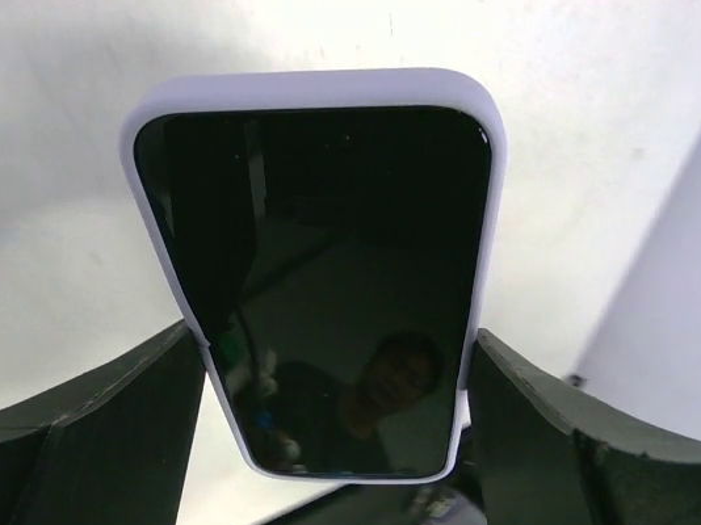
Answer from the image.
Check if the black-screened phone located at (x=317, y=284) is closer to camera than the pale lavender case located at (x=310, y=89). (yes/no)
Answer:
No
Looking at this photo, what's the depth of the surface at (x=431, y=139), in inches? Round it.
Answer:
Approx. 4 inches
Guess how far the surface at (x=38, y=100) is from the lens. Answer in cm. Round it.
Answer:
Approx. 16 centimetres
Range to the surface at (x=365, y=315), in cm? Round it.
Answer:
Approx. 13 centimetres
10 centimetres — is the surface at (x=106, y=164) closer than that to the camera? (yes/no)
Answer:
No
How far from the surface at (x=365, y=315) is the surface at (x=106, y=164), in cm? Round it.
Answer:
Approx. 11 centimetres
